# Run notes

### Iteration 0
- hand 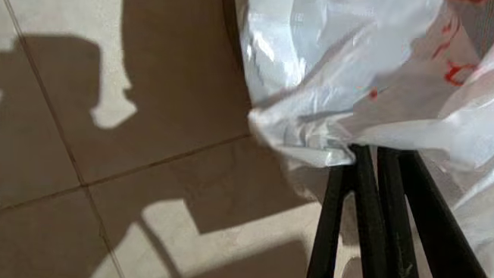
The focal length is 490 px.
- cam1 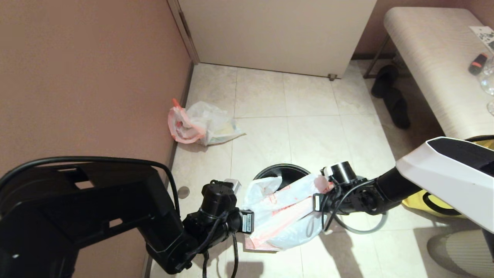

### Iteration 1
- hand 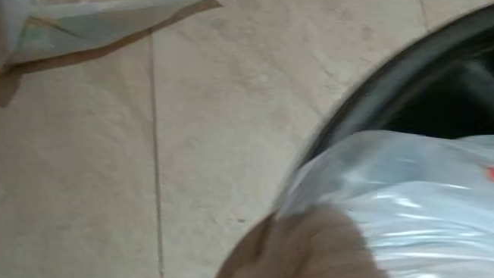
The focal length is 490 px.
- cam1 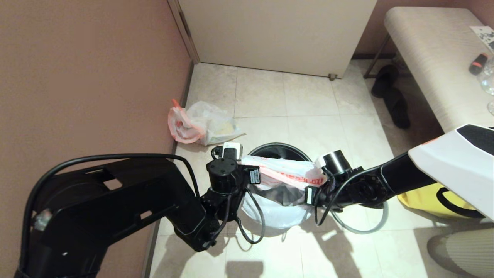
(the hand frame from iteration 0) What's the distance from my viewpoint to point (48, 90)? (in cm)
38.8 centimetres.
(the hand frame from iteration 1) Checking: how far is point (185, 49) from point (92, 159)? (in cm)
15.2 centimetres.
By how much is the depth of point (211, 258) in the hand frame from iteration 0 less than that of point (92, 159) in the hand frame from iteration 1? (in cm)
7.7 centimetres.
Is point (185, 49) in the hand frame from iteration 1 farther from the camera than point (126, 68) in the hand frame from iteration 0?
Yes.
